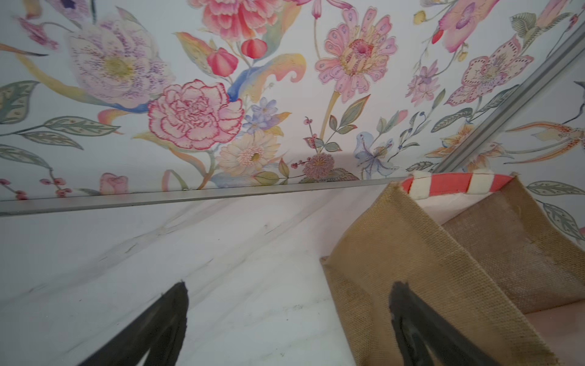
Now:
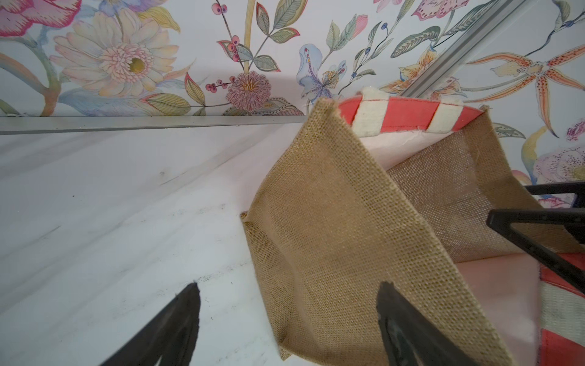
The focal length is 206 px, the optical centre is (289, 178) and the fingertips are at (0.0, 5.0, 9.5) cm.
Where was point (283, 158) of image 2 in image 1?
[365, 213]
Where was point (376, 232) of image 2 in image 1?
[435, 260]
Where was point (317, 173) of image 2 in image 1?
[388, 223]
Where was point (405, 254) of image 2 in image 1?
[456, 272]
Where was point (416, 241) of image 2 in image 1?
[461, 263]
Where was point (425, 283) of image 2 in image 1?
[473, 290]
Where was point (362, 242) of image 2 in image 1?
[426, 268]
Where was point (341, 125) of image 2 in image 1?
[404, 195]
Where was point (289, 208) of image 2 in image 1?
[368, 248]
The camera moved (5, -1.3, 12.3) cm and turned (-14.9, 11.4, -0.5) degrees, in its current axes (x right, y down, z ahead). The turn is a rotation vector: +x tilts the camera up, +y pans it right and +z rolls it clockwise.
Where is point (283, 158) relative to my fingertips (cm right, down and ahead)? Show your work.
Match in image 1: (365, 213)
Lens distortion: small
Without the rotation = (365, 213) rotated by (14.9, -11.4, 0.5) degrees = (320, 159)
Parallax in x = 320 - 283 = 37 px
Pixels from centre = 320 - 289 = 31 px
Depth = (focal length * move right - pixels from centre * move ahead) / parallax = (206 * 5 - 31 * 12.3) / 37 = (1030 - 381.3) / 37 = 648.7 / 37 = 17.5 cm
Right of the camera = (x - centre x) * depth / focal length = (283 - 289) * 17.5 / 206 = -0.5 cm
Down from the camera = (y - centre y) * depth / focal length = (158 - 178) * 17.5 / 206 = -1.7 cm
From the fingertips = (right, down, depth) - fingertips = (-0.5, -1.7, 17.5) - (0.0, 5.0, 9.5) = (-0.5, -6.7, 8.0) cm
If I closed now, would that point be between the fingertips? no
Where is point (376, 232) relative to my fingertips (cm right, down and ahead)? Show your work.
Match in image 1: (435, 260)
Lens distortion: small, but non-square pixels can throw off triangulation
Estimated depth ≈ 12.8 cm
Right of the camera ≈ 5.4 cm
Down from the camera ≈ 3.2 cm
From the fingertips = (right, down, depth) - fingertips = (5.4, 3.2, 12.8) - (0.0, 5.0, 9.5) = (5.4, -1.8, 3.3) cm
If I closed now, would that point be between the fingertips? no
